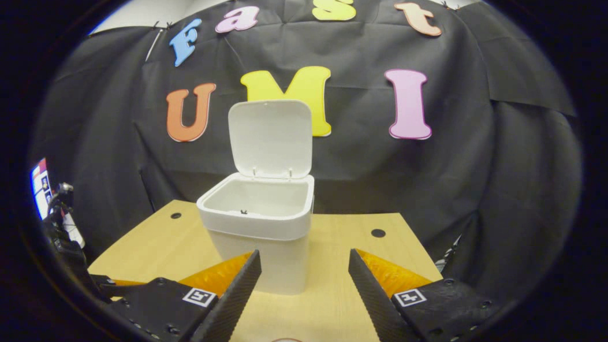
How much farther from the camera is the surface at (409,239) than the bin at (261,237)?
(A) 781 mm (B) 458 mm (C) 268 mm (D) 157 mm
C
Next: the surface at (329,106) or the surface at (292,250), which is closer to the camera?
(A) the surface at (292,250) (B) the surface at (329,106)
A
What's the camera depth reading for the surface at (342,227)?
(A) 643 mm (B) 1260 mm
A
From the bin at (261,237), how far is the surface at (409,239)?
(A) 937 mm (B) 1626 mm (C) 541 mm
C
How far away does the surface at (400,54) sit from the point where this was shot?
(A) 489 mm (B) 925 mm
A
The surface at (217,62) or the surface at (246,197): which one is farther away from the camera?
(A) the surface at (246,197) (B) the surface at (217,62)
B
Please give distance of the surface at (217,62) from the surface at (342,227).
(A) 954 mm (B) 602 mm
A
